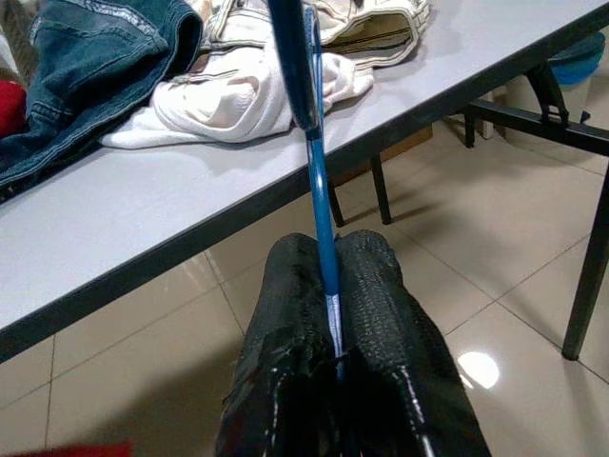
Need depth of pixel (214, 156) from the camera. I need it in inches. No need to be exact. 9 in.
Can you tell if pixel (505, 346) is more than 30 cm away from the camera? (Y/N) Y.
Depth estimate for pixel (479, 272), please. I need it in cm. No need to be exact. 99 cm.
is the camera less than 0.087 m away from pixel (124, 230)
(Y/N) N.
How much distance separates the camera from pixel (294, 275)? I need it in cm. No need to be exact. 7 cm.
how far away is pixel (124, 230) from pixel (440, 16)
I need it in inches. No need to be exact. 11 in.
